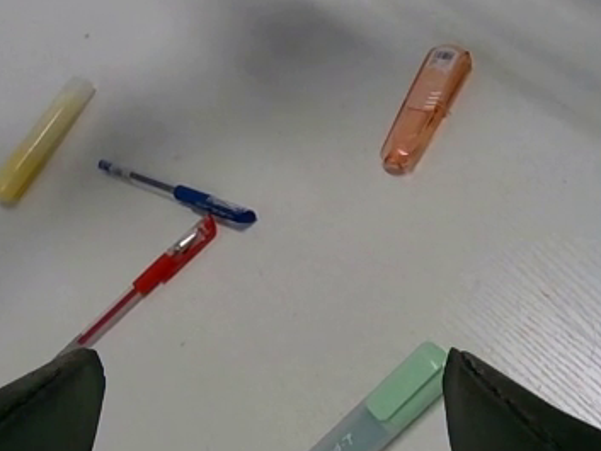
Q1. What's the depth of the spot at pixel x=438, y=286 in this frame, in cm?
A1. about 34 cm

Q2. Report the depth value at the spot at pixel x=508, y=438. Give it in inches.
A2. about 4 in

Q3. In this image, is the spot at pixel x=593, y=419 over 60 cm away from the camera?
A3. no

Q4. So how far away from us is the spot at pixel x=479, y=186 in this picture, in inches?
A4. about 14 in

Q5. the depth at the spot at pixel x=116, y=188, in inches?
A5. about 19 in

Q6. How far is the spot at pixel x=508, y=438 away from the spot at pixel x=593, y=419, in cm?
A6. about 21 cm

